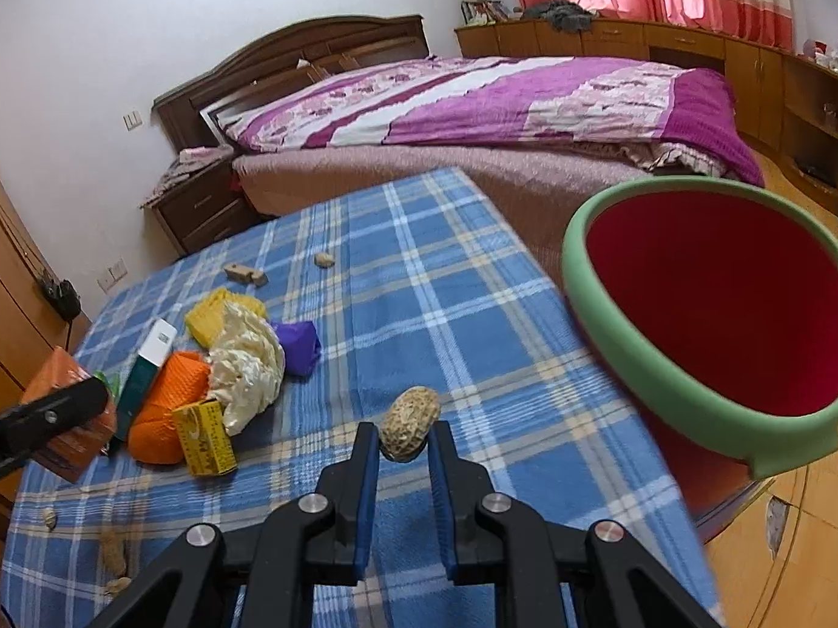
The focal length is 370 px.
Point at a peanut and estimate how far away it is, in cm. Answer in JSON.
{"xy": [409, 423], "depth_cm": 12.6}
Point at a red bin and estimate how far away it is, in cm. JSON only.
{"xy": [721, 312], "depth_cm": 27.5}
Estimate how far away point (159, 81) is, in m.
1.293
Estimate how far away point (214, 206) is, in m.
1.536
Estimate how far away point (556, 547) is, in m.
0.065
